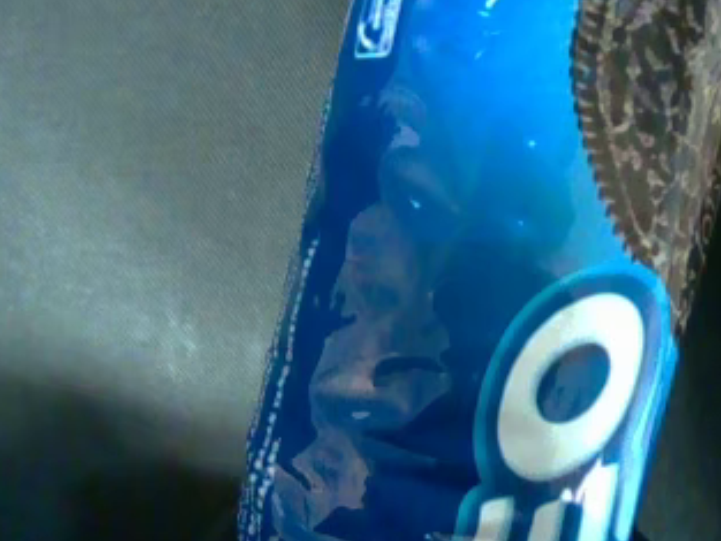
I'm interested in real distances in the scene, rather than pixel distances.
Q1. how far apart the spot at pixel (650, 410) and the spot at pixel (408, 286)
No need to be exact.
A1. 25 mm

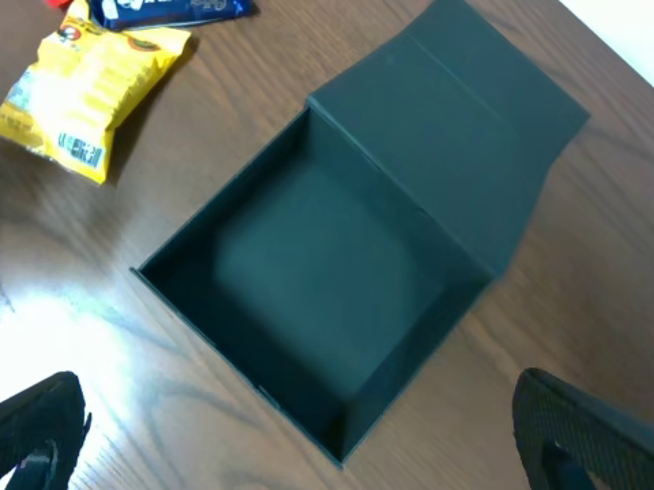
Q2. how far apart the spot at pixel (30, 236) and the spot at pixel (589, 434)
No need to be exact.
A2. 410 mm

